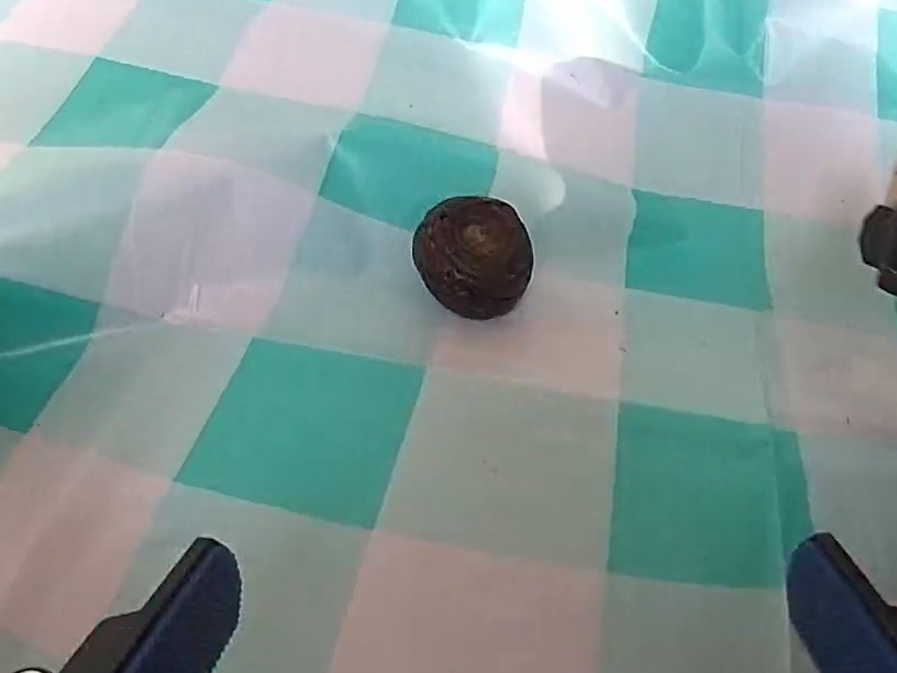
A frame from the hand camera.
the dark round fruit how wide
In millimetres, please. No need to be exact. Maybe 37 mm.
